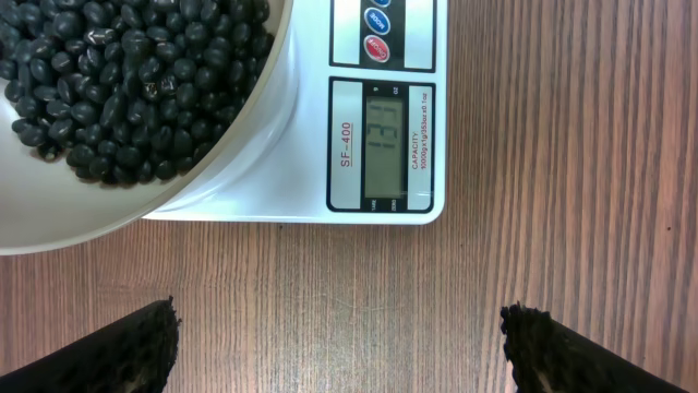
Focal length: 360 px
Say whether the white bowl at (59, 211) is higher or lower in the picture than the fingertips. higher
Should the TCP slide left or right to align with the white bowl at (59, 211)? left
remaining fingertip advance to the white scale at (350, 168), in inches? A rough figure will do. 4
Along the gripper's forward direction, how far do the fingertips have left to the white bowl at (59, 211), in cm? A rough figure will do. 4
